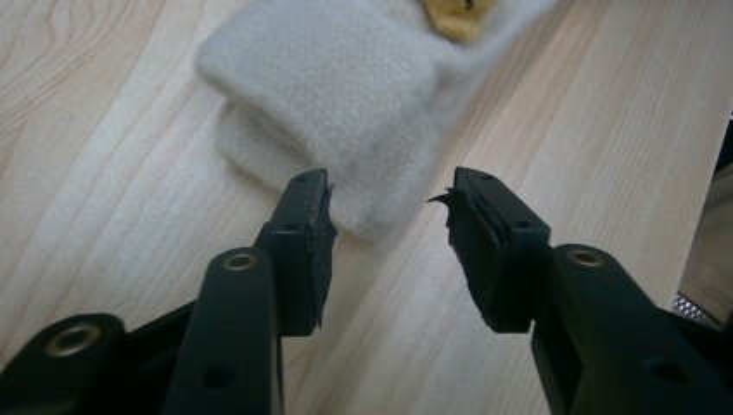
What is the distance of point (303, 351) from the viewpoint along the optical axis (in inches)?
5.28

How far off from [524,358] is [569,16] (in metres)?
0.171

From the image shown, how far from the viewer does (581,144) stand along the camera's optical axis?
174 millimetres

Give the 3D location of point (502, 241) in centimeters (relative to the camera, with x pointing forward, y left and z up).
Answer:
(7.9, -2.9, -0.7)

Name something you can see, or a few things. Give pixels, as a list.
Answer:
- cuff (331, 95)

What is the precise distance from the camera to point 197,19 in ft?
0.524

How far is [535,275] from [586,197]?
0.362 ft

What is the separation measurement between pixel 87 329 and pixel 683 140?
0.795ft

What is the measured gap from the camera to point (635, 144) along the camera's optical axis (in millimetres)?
179

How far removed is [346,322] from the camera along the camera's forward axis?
139 mm

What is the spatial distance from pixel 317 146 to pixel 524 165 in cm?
9.5

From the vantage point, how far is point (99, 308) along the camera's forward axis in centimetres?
12.7

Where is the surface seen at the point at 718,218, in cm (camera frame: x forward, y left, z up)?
(18.4, -17.4, -0.5)

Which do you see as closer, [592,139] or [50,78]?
[50,78]

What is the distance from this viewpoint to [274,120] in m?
0.129

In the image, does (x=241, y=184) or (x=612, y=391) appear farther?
(x=241, y=184)

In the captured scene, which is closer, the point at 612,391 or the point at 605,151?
the point at 612,391

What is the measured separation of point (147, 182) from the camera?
0.140 meters
